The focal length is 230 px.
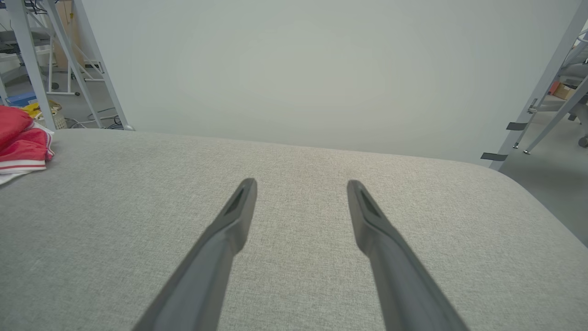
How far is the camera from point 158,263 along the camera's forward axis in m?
0.224

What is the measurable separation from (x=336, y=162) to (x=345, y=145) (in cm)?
27.6

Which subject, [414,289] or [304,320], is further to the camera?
[304,320]

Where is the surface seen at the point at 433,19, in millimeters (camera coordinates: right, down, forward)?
(294, -305, 461)

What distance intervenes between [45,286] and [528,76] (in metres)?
0.877

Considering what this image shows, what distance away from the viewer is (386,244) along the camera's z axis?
2.85 inches

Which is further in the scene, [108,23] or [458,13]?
[108,23]

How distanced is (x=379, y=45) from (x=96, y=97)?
2.198m

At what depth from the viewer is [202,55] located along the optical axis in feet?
1.953

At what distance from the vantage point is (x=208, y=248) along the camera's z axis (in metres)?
0.070

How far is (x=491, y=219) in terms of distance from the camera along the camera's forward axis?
0.976 ft

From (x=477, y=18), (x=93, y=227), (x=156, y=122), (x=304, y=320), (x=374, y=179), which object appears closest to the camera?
(x=304, y=320)

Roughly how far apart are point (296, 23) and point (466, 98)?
0.443m

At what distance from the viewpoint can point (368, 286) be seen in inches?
8.37

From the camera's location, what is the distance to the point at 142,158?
1.250ft

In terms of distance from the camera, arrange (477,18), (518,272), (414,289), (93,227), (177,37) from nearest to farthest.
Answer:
(414,289) < (518,272) < (93,227) < (477,18) < (177,37)

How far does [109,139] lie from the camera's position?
0.447 metres

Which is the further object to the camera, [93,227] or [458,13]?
[458,13]

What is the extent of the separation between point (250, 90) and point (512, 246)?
609 mm

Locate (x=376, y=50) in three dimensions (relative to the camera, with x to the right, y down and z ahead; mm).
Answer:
(191, -263, 513)

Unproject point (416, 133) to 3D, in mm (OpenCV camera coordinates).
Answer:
(331, -84, 603)

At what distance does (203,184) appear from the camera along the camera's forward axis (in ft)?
1.069

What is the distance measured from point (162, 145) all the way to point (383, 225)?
0.455 meters
